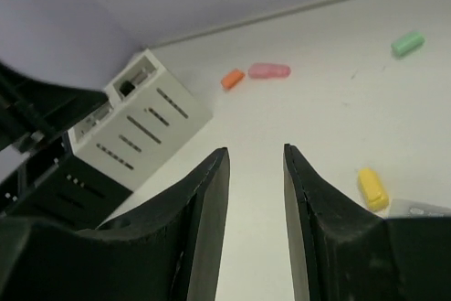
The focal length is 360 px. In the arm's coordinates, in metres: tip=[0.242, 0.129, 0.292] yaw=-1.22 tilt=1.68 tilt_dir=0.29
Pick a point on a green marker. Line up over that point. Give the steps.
Green marker: pixel (407, 43)
Going straight down, the gripper lands: below the image
Error right in the image ≈ 0.097 m
Error up in the image ≈ 0.330 m
Image right, in the arm's axes = (cos(yaw), sin(yaw)) = (cos(-1.22), sin(-1.22)) = (0.344, -0.939)
Image up, in the arm's axes = (-sin(yaw), cos(yaw)) = (0.939, 0.344)
Move = error right × image right + error up × image up = 0.097 × (0.344, -0.939) + 0.330 × (0.939, 0.344) = (0.343, 0.022) m
Target = tip + move = (0.242, 0.129) + (0.343, 0.022) = (0.585, 0.151) m
Distance to move = √(0.343² + 0.022²) = 0.344 m
Lined up to begin with (within 0.02 m)? 0.344 ≥ 0.02, so no
